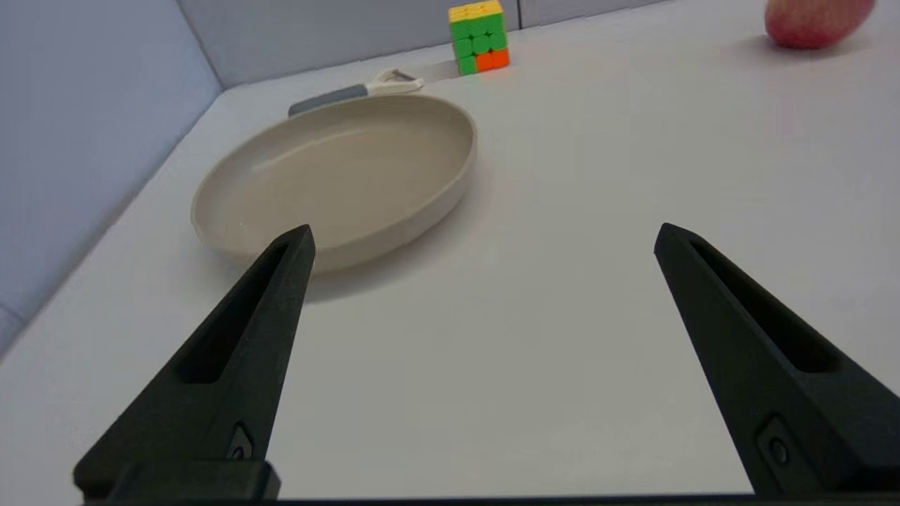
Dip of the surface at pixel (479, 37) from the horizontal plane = 89°
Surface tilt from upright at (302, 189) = 89°
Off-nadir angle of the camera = 49°
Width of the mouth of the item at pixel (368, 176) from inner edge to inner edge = 204 mm
